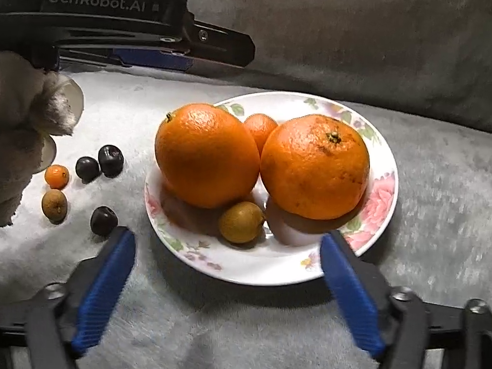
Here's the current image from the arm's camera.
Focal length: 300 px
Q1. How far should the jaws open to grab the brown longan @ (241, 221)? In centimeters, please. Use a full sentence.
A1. Measured across, the brown longan @ (241, 221) comes to 2.9 cm.

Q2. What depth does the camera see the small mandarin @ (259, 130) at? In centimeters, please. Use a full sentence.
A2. The small mandarin @ (259, 130) has a depth from the camera of 21.0 cm.

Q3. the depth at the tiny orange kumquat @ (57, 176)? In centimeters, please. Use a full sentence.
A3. From the viewpoint of this photo, the tiny orange kumquat @ (57, 176) is 25.6 cm away.

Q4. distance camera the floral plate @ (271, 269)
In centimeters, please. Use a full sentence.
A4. The distance between the lens and the floral plate @ (271, 269) is 15.2 cm.

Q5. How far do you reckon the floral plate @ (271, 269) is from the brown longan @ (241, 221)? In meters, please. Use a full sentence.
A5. The distance separating the floral plate @ (271, 269) and the brown longan @ (241, 221) is roughly 0.036 m.

